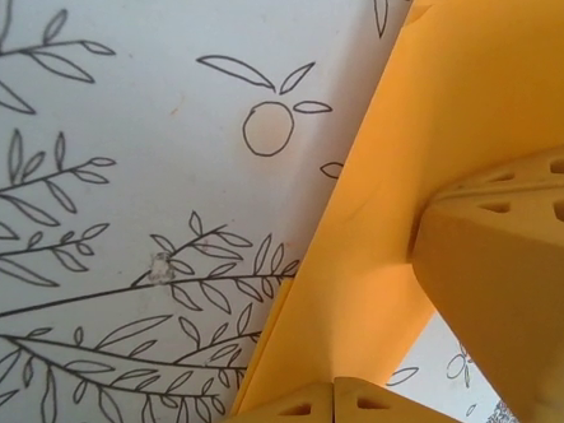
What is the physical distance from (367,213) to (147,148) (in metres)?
0.039

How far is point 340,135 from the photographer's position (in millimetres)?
81

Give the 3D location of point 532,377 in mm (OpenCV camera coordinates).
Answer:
(37, 25, 71)

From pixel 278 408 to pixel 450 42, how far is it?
67 millimetres

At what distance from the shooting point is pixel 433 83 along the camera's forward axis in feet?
0.278

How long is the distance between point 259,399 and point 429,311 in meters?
0.042

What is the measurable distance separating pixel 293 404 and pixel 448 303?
32 millimetres

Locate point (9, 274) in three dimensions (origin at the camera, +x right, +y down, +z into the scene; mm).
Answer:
(-31, 7, 59)

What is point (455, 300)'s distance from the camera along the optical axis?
0.085 m

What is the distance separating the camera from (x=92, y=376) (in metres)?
0.067

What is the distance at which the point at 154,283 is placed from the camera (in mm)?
69

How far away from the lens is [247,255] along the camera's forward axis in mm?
76

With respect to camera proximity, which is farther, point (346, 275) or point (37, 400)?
point (346, 275)

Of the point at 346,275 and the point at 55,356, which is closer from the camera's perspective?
the point at 55,356

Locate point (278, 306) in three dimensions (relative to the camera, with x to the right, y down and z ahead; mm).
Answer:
(0, 15, 82)

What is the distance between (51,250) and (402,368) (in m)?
0.076

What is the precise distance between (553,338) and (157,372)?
56 millimetres

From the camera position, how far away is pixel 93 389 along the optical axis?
6.8 cm

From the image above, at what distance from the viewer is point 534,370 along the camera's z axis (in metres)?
0.071

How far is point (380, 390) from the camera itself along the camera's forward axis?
82 millimetres
